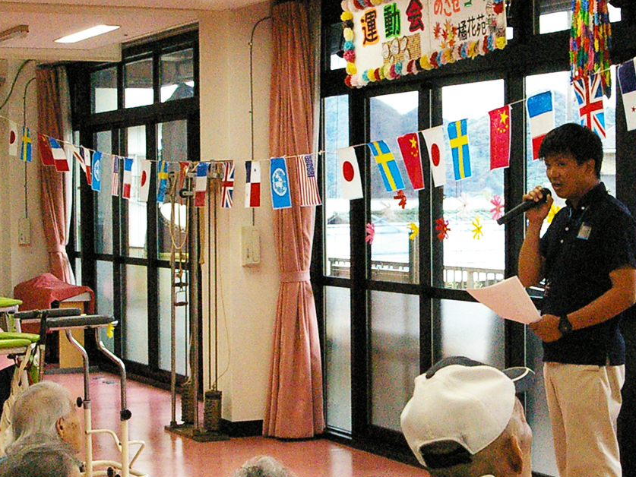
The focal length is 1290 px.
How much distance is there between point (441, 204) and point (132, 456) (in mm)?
2420

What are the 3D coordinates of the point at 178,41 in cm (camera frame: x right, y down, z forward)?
(-106, -152, 1003)

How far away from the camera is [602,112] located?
18.4 feet

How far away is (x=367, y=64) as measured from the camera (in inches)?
287

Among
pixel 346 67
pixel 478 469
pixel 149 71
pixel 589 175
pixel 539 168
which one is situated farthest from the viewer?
pixel 149 71

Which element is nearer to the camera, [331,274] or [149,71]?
[331,274]

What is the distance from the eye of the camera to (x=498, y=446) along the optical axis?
2381mm

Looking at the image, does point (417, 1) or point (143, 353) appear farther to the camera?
point (143, 353)

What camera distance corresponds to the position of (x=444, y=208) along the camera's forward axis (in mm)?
7189

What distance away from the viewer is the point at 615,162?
5.86 metres

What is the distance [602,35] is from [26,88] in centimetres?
821

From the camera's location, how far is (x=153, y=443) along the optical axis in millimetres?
8283

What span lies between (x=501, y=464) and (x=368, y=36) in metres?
5.12

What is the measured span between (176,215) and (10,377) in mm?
2593

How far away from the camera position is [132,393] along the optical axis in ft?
34.4

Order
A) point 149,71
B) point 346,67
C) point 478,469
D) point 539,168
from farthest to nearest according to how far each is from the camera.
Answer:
point 149,71 > point 346,67 > point 539,168 > point 478,469

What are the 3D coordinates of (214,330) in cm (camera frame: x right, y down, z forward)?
(-69, 62, 876)

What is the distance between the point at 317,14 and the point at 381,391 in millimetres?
2405

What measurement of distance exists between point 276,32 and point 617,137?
10.0 feet

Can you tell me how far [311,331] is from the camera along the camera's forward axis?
8244 millimetres

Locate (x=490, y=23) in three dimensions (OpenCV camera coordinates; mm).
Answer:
(841, -1046, 6240)

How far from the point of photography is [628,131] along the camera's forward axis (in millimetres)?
5749

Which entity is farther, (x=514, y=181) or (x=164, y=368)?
(x=164, y=368)
